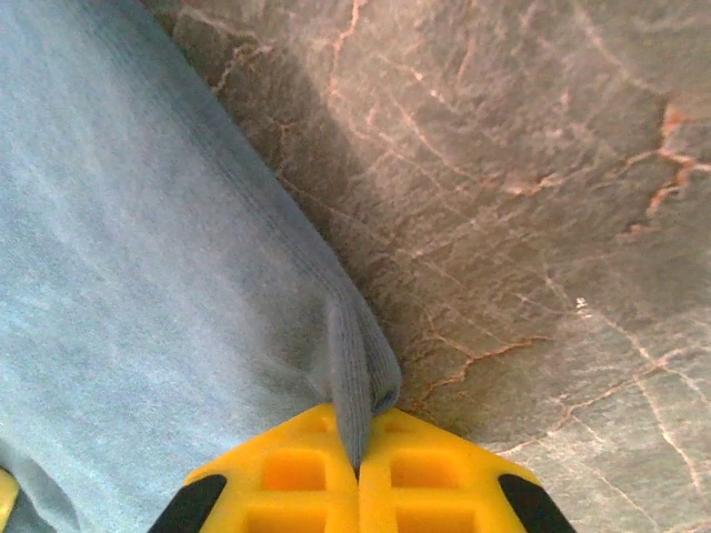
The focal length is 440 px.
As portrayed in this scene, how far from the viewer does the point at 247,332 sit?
83 mm

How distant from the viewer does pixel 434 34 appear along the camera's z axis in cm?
5.2

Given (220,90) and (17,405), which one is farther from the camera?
(17,405)

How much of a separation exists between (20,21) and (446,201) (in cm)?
7.1

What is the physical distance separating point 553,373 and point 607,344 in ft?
0.033

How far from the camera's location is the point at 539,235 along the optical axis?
2.39 inches

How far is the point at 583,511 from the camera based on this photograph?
0.285 ft

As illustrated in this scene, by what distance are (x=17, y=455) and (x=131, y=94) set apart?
17.2cm

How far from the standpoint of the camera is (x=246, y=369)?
3.52 inches

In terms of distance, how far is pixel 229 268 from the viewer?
0.076 metres

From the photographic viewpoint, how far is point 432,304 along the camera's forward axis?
74 mm

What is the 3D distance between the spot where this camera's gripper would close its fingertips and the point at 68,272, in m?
0.074

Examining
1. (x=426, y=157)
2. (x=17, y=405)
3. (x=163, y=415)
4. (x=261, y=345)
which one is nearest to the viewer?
(x=426, y=157)

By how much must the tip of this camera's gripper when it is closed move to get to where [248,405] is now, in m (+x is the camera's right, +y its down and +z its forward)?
(-0.025, -0.003, 0.003)

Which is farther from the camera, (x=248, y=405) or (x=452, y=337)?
(x=248, y=405)

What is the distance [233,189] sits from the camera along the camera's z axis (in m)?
0.068

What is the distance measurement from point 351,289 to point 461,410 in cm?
3.4

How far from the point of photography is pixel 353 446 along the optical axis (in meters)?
0.071

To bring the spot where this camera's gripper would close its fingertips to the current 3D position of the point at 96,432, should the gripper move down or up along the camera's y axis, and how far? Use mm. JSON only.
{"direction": "down", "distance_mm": 18}

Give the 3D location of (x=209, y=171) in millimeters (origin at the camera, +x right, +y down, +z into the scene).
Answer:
(-24, -14, 68)

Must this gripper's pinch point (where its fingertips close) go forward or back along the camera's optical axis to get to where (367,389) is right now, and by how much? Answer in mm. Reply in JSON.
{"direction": "back", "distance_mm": 18}

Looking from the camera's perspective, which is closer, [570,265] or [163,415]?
[570,265]

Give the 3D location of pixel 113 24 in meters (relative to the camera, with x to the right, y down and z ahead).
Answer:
(-0.035, -0.034, 0.062)

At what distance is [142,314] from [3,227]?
0.038 meters

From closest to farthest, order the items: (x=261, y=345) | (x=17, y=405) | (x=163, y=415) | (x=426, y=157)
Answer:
(x=426, y=157)
(x=261, y=345)
(x=163, y=415)
(x=17, y=405)

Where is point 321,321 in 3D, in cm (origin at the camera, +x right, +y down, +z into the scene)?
(-0.7, 1.0, 7.6)

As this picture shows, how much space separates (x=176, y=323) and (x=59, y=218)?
3.2cm
